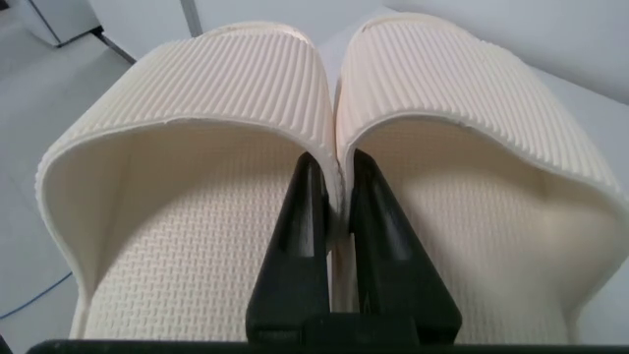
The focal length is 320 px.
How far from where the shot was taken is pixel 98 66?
1.693 metres

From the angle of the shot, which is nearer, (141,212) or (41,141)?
(141,212)

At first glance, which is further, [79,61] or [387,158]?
[79,61]

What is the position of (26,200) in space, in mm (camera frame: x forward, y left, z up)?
(1326, 1185, -101)

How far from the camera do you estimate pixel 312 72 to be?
13.5cm

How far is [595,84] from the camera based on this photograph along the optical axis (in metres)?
0.392

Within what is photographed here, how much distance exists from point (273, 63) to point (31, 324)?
4.699 ft

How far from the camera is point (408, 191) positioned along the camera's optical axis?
135 mm

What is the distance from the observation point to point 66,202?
0.110m

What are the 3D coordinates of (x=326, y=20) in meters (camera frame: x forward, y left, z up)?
(0.619, -0.028, 0.300)

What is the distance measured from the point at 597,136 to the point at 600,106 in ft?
0.178

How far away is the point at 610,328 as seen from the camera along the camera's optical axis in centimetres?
24.3

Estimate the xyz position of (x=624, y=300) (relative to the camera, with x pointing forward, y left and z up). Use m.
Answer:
(0.253, -0.247, -0.099)

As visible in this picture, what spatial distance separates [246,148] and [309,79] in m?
0.044

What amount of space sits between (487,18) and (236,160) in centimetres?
43.9

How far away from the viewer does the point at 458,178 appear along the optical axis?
140mm

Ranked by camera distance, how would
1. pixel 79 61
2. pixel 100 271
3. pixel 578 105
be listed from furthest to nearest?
pixel 79 61
pixel 578 105
pixel 100 271

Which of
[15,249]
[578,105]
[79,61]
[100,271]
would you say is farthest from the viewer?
[79,61]

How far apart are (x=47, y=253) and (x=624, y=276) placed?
1579 mm

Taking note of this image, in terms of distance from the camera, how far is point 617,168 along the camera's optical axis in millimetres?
326

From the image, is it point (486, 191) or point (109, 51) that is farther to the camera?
point (109, 51)

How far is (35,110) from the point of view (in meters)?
1.573

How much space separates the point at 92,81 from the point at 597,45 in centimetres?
196.0
